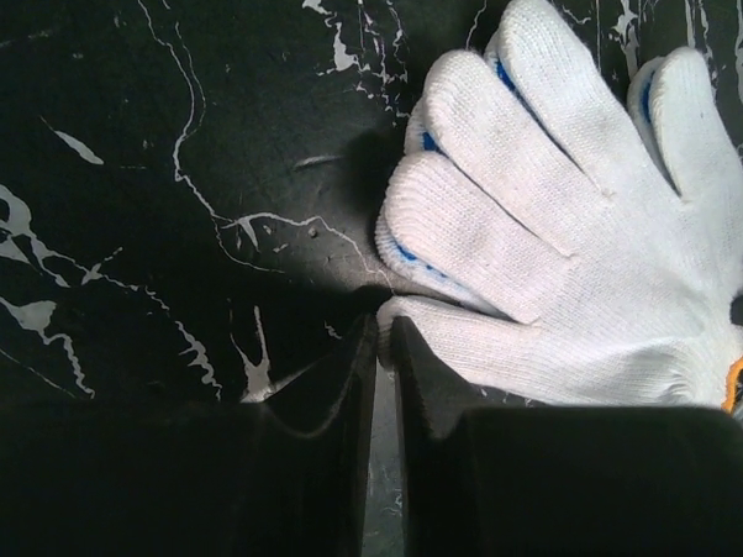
### From the jaws, how far left or right is the white glove?
From here, 2.7 inches to the right.

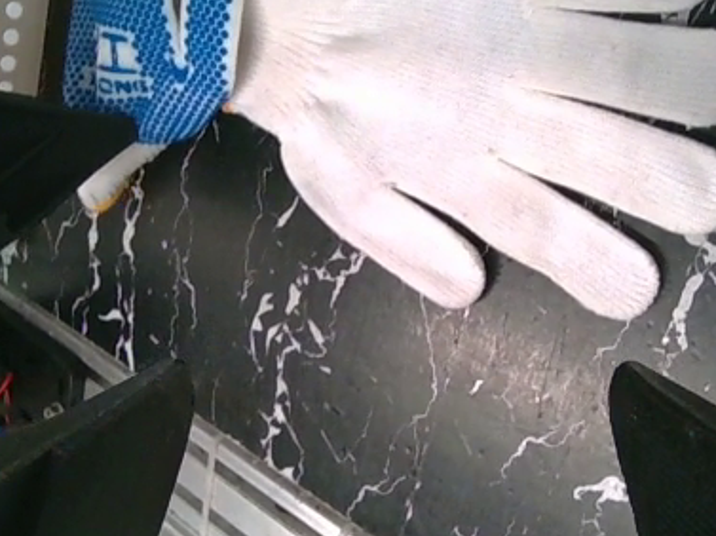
### From the jaws, how far left or right is the glove @ (435,69)?
From here, 0.4 inches to the right.

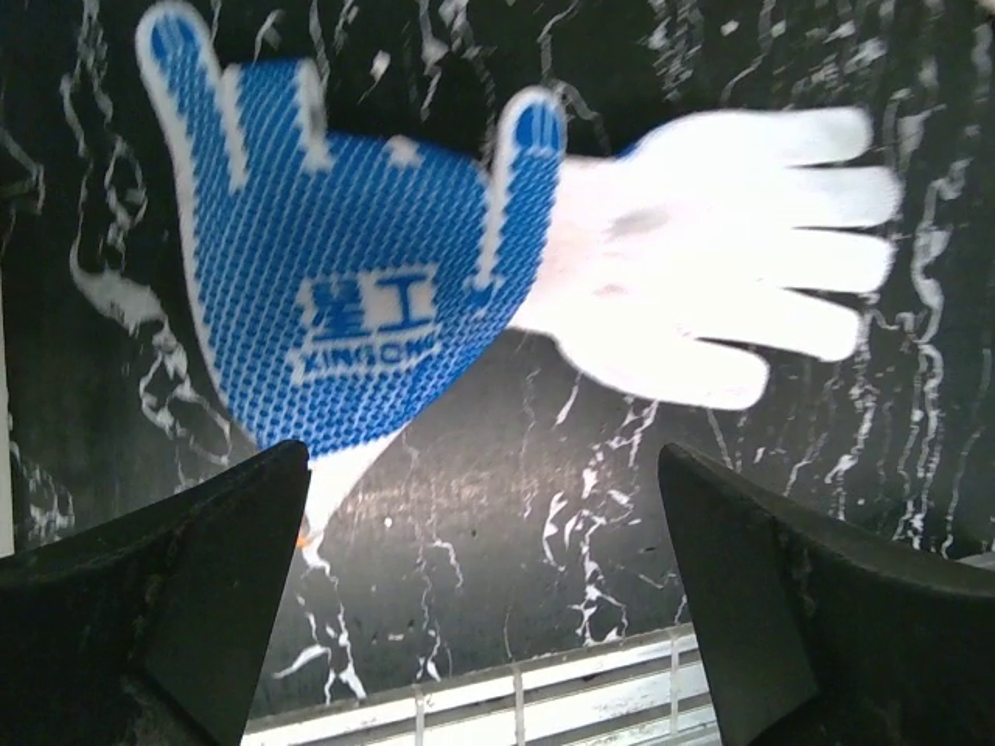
### From the jaws, how far left or right is the blue-dotted glove?
From here, 1.5 inches to the left.

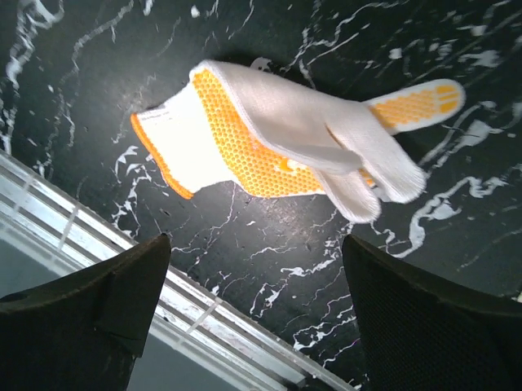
### From the jaws, how far left or right is the glove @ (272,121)?
From here, 0.4 inches to the right.

